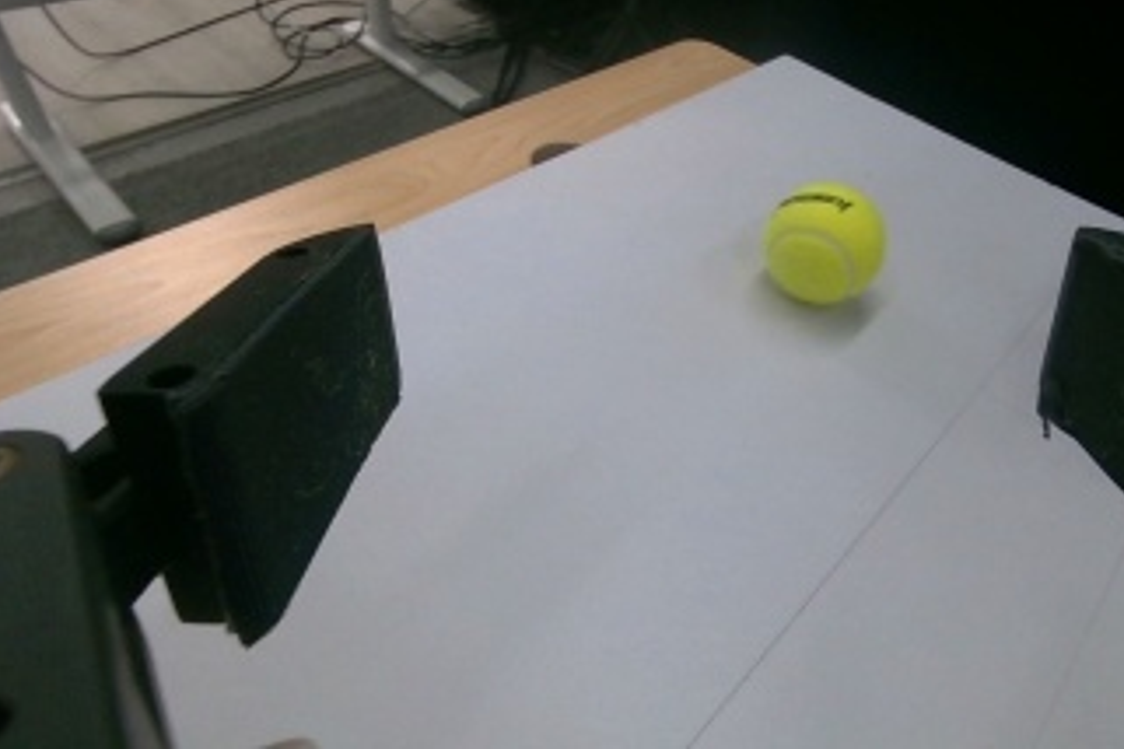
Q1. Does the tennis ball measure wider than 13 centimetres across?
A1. No.

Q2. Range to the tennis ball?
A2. 39.2 centimetres.

